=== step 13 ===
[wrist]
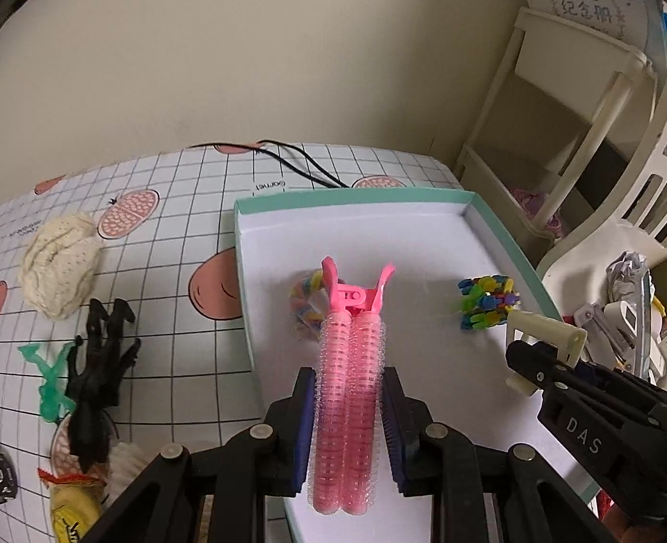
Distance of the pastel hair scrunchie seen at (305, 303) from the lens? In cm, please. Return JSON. {"answer_cm": 16.2}
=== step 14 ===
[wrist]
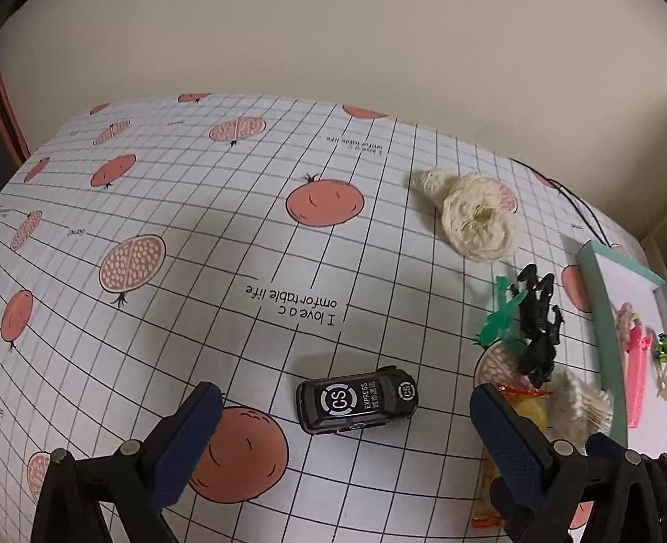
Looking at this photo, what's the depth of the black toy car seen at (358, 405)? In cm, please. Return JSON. {"answer_cm": 14.3}
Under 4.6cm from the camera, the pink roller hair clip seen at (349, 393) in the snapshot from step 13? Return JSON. {"answer": false}
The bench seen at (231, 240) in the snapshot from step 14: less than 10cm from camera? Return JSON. {"answer": false}
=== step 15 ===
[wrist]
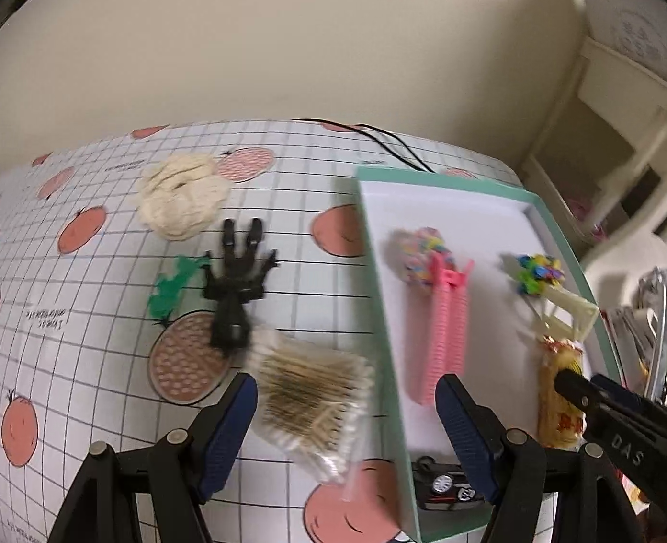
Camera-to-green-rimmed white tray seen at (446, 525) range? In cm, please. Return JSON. {"answer_cm": 11.9}
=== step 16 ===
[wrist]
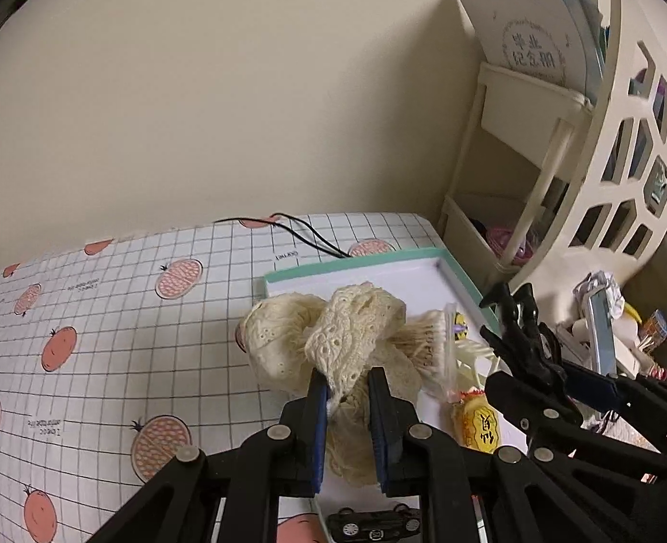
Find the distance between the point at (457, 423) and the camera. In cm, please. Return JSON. {"answer_cm": 21.5}
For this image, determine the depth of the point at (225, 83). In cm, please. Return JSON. {"answer_cm": 34.3}
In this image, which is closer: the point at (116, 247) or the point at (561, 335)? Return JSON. {"answer": "point at (561, 335)"}
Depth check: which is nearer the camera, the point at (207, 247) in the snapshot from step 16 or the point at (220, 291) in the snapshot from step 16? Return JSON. {"answer": "point at (220, 291) in the snapshot from step 16"}
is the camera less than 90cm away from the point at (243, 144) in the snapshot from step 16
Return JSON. {"answer": true}
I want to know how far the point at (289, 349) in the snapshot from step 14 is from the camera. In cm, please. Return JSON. {"answer_cm": 18.6}
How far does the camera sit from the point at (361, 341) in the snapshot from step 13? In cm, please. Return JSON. {"answer_cm": 11.2}
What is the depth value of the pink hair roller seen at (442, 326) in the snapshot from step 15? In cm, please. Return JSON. {"answer_cm": 17.6}
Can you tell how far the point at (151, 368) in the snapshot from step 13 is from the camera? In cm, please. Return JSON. {"answer_cm": 15.1}
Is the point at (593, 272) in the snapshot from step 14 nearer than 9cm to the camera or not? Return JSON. {"answer": false}
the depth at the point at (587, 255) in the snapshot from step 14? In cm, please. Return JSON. {"answer_cm": 24.2}
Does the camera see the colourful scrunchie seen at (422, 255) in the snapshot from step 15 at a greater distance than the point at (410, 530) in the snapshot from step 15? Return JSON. {"answer": true}
